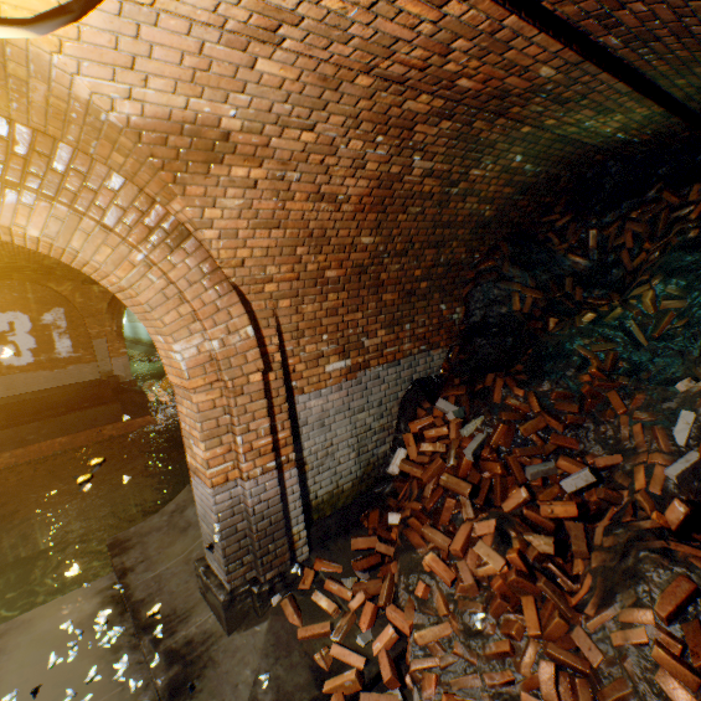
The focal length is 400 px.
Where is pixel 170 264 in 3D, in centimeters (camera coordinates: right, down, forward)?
(-150, -72, 333)

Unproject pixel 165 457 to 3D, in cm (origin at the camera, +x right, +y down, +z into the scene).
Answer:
(-721, 416, 1565)

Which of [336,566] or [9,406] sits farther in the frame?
[9,406]

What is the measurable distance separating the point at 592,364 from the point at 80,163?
5099mm

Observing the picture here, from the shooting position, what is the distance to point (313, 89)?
2.66 metres

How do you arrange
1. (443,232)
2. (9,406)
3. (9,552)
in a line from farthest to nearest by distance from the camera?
(9,406)
(9,552)
(443,232)

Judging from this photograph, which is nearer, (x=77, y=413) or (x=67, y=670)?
(x=67, y=670)

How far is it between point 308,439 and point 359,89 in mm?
3461

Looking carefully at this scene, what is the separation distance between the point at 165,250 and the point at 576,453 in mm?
4411

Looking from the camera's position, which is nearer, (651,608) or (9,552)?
(651,608)

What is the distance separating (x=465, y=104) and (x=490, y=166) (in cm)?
163

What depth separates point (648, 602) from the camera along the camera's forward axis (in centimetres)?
266

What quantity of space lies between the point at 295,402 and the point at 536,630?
9.77 ft

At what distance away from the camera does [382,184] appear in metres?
3.96

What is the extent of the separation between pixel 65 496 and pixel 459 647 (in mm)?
15046

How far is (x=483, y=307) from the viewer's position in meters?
5.98

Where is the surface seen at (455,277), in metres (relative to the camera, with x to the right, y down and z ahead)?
(1.58, -1.10, 5.90)

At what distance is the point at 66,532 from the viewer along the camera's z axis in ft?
45.3

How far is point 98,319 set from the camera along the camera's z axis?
15657 mm

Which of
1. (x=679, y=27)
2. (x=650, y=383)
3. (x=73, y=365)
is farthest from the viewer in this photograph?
(x=73, y=365)

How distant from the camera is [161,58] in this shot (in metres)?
2.13

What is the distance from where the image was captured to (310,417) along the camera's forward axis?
15.2ft

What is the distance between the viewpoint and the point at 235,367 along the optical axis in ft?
12.2
